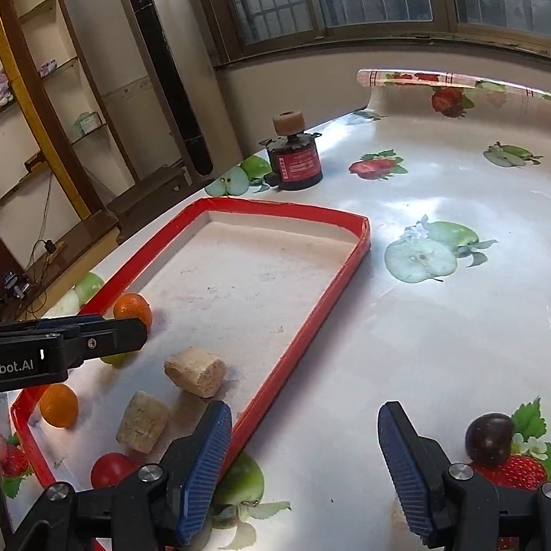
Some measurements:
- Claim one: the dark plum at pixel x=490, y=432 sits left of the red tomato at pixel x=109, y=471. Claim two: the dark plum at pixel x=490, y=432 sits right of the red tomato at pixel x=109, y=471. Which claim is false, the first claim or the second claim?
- The first claim
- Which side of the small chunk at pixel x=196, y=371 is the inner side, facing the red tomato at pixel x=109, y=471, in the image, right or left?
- Left
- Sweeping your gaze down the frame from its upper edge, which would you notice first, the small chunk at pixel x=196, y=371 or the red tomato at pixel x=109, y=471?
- The small chunk
